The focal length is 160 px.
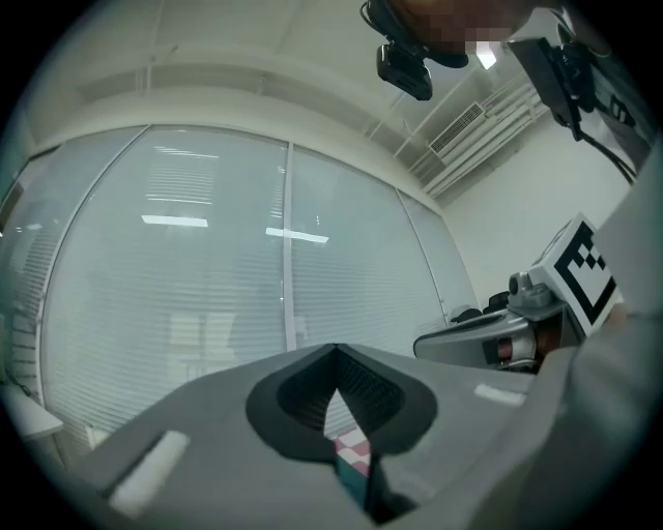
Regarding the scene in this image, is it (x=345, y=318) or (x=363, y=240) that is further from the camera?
(x=363, y=240)

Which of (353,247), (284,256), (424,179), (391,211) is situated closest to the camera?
(284,256)

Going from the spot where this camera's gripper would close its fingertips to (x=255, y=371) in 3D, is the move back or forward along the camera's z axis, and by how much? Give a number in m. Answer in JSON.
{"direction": "back", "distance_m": 0.046}

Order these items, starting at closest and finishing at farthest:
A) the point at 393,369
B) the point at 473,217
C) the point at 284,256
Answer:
1. the point at 393,369
2. the point at 284,256
3. the point at 473,217

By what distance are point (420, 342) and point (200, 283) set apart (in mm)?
556

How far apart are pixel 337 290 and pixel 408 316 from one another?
1.437 feet

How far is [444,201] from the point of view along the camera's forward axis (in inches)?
82.13

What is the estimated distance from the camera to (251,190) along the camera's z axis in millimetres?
614

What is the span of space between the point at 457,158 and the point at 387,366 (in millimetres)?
2608

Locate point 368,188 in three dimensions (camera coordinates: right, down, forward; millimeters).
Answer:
(266, -591, 1114)

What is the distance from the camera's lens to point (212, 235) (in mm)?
464

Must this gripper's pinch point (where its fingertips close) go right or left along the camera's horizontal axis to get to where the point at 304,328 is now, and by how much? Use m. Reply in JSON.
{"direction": "left", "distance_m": 0.107}

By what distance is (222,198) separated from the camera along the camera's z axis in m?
0.532

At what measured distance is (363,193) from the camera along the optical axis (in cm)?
104.5

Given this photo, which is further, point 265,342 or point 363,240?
point 363,240

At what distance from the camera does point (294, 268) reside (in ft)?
1.886

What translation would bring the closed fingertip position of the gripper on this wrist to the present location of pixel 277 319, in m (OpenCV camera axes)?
(-0.188, 0.119, 0.358)

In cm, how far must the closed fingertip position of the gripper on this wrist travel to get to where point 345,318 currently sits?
50.3

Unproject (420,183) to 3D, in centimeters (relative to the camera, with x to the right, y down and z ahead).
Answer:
(130.8, -124.3, 203.1)

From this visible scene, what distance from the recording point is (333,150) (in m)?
1.131

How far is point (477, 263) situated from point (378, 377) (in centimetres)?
232.8

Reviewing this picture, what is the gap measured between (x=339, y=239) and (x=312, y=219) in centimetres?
15.9

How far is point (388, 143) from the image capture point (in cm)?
185.8

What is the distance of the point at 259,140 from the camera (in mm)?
794

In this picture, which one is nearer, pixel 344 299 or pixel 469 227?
pixel 344 299

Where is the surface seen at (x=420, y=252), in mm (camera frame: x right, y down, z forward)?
(656, -103, 1095)

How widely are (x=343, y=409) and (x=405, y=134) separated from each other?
2.675m
